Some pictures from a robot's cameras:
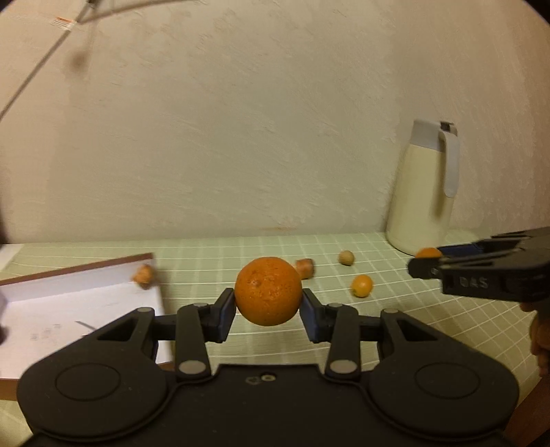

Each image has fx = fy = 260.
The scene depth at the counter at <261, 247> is 49cm.
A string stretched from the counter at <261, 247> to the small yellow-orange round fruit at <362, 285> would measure 21cm.
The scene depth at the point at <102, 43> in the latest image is 31cm.
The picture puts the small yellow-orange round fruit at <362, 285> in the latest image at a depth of 35cm.
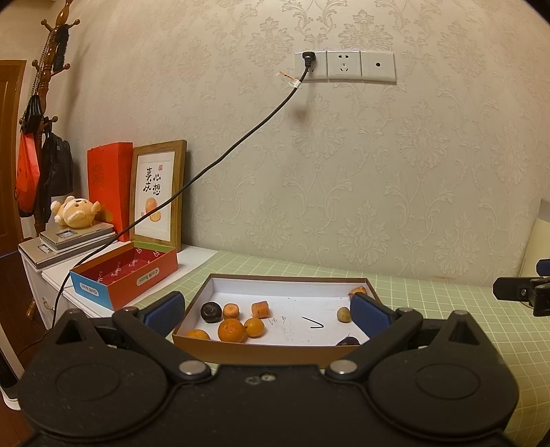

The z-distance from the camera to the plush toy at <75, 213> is 74cm.
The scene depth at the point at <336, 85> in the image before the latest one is 43cm.
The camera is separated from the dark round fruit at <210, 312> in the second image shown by 43cm.
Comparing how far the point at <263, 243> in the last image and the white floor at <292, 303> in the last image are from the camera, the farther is the point at <263, 243> in the last image.
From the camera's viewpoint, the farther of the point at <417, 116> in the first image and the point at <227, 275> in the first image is the point at <417, 116> in the first image.
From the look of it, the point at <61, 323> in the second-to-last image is 26cm from the camera.
